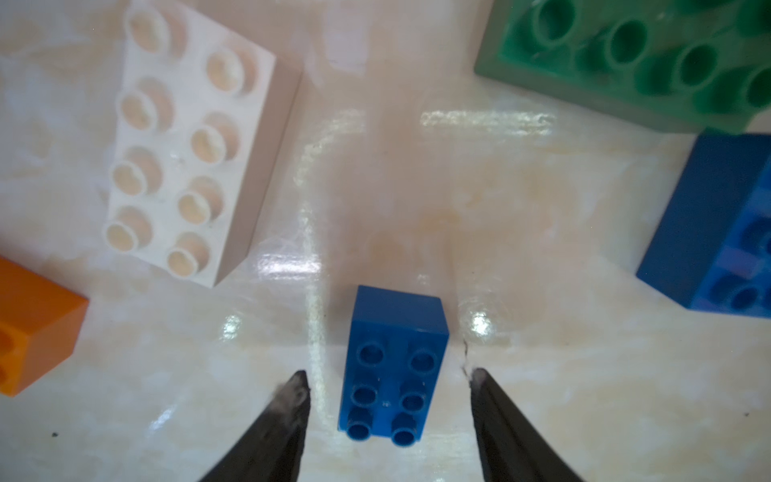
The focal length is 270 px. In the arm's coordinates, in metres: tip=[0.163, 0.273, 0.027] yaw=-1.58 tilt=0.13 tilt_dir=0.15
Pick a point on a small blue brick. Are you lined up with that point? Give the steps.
Small blue brick: at (394, 366)
Spot straight below the gripper: (385, 391)
Error right in the image ≈ 0.003 m
Error up in the image ≈ 0.017 m
Image right, in the arm's axes = (cos(yaw), sin(yaw)) = (cos(-1.58), sin(-1.58)) = (-0.009, -1.000)
Image up, in the arm's axes = (-sin(yaw), cos(yaw)) = (1.000, -0.009)
Move = error right * image right + error up * image up = 0.003 * (-0.009, -1.000) + 0.017 * (1.000, -0.009) = (0.017, -0.003) m
Goal = tip + move = (0.163, 0.273) + (0.017, -0.003) = (0.180, 0.270) m
Length of the move = sqrt(0.017^2 + (-0.003)^2) = 0.017 m
Lined up (within 0.02 m)? 0.017 < 0.02, so yes
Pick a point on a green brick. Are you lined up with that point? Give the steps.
Green brick: at (651, 58)
Spot straight below the gripper: (385, 391)
Error right in the image ≈ 0.061 m
Error up in the image ≈ 0.096 m
Image right, in the arm's axes = (cos(yaw), sin(yaw)) = (cos(-1.58), sin(-1.58)) = (-0.009, -1.000)
Image up, in the arm's axes = (-sin(yaw), cos(yaw)) = (1.000, -0.009)
Move = error right * image right + error up * image up = 0.061 * (-0.009, -1.000) + 0.096 * (1.000, -0.009) = (0.095, -0.062) m
Goal = tip + move = (0.163, 0.273) + (0.095, -0.062) = (0.258, 0.211) m
Length of the move = sqrt(0.095^2 + (-0.062)^2) = 0.113 m
Lined up (within 0.02 m)? 0.113 >= 0.02, so no
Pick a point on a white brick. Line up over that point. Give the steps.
White brick: at (188, 141)
Spot straight below the gripper: (385, 391)
Error right in the image ≈ -0.049 m
Error up in the image ≈ 0.079 m
Image right, in the arm's axes = (cos(yaw), sin(yaw)) = (cos(-1.58), sin(-1.58)) = (-0.009, -1.000)
Image up, in the arm's axes = (-sin(yaw), cos(yaw)) = (1.000, -0.009)
Move = error right * image right + error up * image up = -0.049 * (-0.009, -1.000) + 0.079 * (1.000, -0.009) = (0.079, 0.048) m
Goal = tip + move = (0.163, 0.273) + (0.079, 0.048) = (0.242, 0.321) m
Length of the move = sqrt(0.079^2 + 0.048^2) = 0.092 m
Lined up before the move (within 0.02 m)? 0.092 >= 0.02, so no
